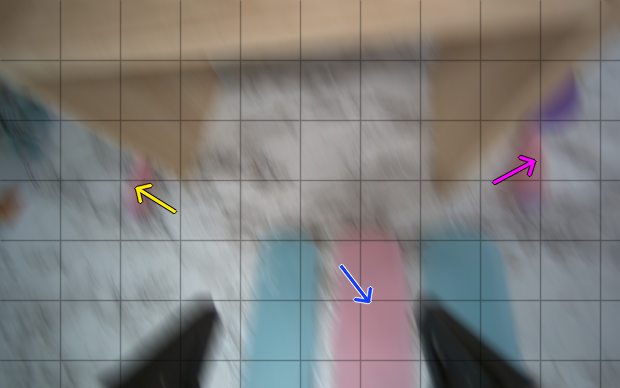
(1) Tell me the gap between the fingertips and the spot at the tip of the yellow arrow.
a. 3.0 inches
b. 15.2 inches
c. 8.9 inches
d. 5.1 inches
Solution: b.
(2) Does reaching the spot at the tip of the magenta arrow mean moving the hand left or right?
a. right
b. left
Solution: a.
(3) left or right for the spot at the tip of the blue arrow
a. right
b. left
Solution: a.
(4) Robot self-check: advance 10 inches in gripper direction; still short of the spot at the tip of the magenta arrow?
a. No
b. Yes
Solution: a.
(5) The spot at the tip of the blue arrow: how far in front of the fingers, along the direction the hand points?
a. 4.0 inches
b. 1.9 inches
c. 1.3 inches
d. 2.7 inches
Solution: a.
